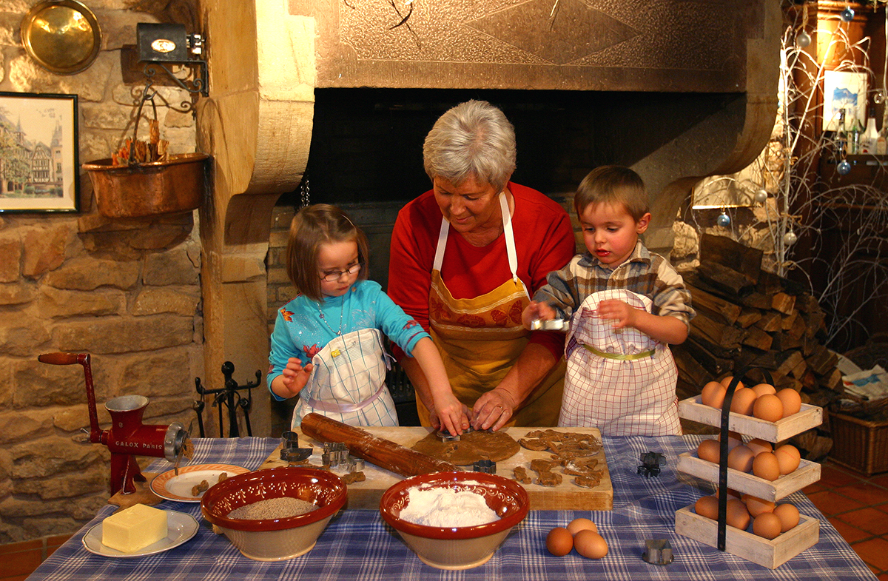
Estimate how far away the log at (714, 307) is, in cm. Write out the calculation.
Edges: (687, 286), (740, 312)
Real span: about 28.5 cm
Span in the image = sqrt((740 - 687)^2 + (312 - 286)^2) = 59 px
Focal length: about 740 px
Distance from the camera = focal length * real span / span in the image = 740 * 28.5 / 59 = 357.5 cm
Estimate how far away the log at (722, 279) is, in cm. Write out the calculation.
Edges: (701, 262), (752, 285)
Real span: about 26.7 cm
Span in the image = sqrt((752 - 701)^2 + (285 - 262)^2) = 56 px
Distance from the camera = focal length * real span / span in the image = 740 * 26.7 / 56 = 352.8 cm
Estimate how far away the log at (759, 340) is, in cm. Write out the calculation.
Edges: (746, 334), (772, 342)
Real span: about 12.9 cm
Span in the image = sqrt((772 - 746)^2 + (342 - 334)^2) = 27 px
Distance from the camera = focal length * real span / span in the image = 740 * 12.9 / 27 = 353.6 cm
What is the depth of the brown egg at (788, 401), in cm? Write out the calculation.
Edges: (785, 388), (793, 414)
Real span: about 4.8 cm
Span in the image = sqrt((793 - 785)^2 + (414 - 388)^2) = 27 px
Distance from the camera = focal length * real span / span in the image = 740 * 4.8 / 27 = 131.6 cm
